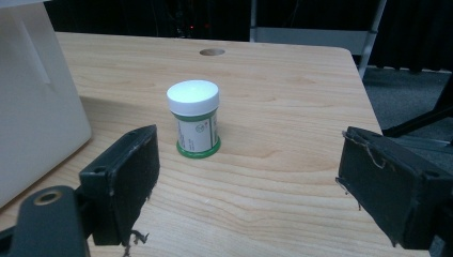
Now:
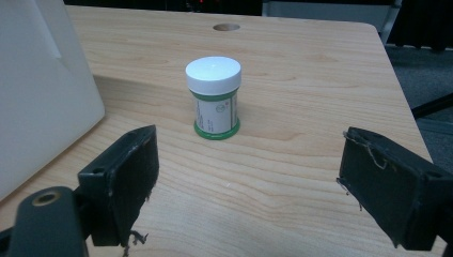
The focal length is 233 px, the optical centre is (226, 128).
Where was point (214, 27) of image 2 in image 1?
[200, 52]
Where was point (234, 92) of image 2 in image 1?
[213, 113]
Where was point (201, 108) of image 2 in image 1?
[182, 128]
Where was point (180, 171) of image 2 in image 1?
[161, 189]
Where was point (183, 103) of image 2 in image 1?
[167, 124]
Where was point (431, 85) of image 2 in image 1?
[411, 103]
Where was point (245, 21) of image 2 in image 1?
[230, 47]
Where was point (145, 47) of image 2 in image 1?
[134, 71]
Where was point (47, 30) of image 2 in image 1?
[36, 58]
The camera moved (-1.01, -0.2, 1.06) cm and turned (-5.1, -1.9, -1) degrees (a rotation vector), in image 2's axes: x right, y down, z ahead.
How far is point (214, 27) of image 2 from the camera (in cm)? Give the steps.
Match in image 1: (200, 52)
Lens distortion: small
With the camera's turn undone = (200, 52) rotated by (5.1, 1.9, 1) degrees = (209, 28)
Parallax in x = 209 − 214 = -5 px, too small to triangulate
Depth by eye ≈ 42.7 cm
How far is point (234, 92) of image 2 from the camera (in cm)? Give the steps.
Match in image 1: (213, 113)
Lens distortion: small
With the camera's turn undone = (213, 113) rotated by (5.1, 1.9, 1) degrees = (221, 92)
Parallax in x = 221 − 234 = -13 px
Pixels from centre = 221 − 226 = -5 px
Depth = (focal length × move right − pixels from centre × move ahead) ÷ parallax = (233 × (-1.01) − (-5) × 1.06) ÷ (-13) = (-235.33 − (-5.3)) ÷ (-13) = -230.03 ÷ (-13) = 17.7 cm
